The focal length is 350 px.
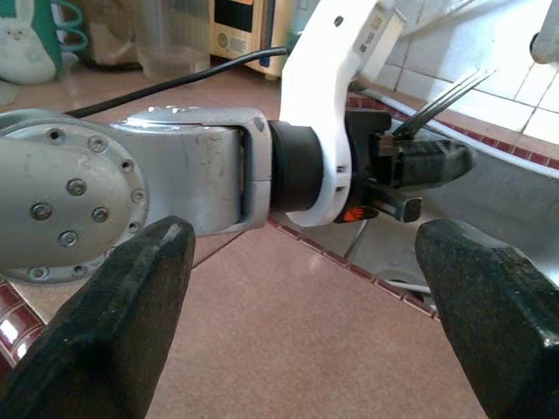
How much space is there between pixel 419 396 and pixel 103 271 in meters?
0.16

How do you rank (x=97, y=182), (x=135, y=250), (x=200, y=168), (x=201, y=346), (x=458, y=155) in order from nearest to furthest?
(x=135, y=250)
(x=97, y=182)
(x=200, y=168)
(x=201, y=346)
(x=458, y=155)

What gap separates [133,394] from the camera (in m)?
0.06

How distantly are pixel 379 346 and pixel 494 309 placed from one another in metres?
0.13

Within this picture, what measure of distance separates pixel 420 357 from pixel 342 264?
0.236ft

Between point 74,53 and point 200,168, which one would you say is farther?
point 74,53

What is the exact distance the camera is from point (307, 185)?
15.2cm

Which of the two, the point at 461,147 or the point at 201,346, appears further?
the point at 461,147

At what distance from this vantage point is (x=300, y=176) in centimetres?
14.9

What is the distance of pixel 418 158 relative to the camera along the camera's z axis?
17.7cm

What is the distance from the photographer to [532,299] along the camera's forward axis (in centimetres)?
6.1

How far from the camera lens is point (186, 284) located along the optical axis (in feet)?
0.30

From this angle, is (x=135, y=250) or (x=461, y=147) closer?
(x=135, y=250)

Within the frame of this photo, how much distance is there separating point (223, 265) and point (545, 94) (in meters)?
0.49

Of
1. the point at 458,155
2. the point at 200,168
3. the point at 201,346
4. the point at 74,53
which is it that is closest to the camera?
the point at 200,168

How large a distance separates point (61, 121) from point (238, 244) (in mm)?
145

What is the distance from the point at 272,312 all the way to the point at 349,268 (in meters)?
0.06

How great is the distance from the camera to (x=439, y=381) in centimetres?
17.3

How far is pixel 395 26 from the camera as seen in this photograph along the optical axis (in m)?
0.15

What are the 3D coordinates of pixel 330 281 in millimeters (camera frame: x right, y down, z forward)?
(31, 46, 218)

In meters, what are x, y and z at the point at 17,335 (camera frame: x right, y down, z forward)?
(-0.125, 0.060, 0.165)

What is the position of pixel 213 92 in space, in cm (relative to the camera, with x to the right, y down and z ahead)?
(-8.9, -15.2, 46.0)

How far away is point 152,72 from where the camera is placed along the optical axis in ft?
1.49
